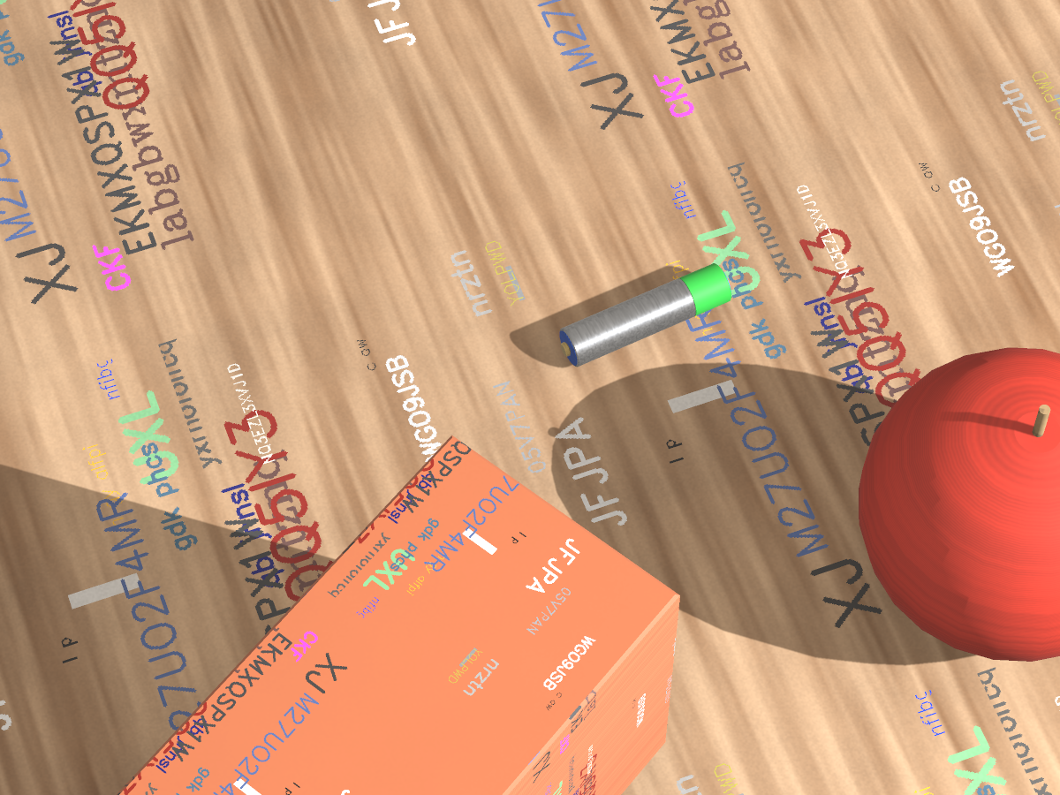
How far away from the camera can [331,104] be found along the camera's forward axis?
794 millimetres

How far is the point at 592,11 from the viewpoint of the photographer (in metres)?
0.81

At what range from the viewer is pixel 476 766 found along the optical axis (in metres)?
0.61

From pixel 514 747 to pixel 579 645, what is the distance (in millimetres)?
27

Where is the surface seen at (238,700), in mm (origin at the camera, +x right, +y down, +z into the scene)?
(-60, 63, 621)

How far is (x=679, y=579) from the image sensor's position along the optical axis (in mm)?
723

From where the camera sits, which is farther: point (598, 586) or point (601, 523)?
point (601, 523)

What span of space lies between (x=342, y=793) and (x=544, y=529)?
7.4 cm

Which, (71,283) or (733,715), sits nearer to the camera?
(733,715)

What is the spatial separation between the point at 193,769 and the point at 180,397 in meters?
0.16

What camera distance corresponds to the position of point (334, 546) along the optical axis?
72.7 cm

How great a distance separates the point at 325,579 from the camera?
2.083 feet

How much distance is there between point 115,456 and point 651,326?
0.14m

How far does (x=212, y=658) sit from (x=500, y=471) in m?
0.10

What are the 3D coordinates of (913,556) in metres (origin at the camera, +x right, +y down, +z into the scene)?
(0.086, 0.036, 0.673)

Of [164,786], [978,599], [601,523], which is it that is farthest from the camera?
[601,523]

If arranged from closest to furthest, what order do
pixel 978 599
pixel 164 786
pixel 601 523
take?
pixel 164 786 → pixel 978 599 → pixel 601 523

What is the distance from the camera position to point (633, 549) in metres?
0.73

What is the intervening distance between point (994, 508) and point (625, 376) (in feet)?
0.40

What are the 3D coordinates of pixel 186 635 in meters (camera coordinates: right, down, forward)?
(-0.082, 0.057, 0.715)

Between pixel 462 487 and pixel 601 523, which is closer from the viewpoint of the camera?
pixel 462 487

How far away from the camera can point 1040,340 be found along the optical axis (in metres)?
0.76

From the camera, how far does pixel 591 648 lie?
0.63 metres
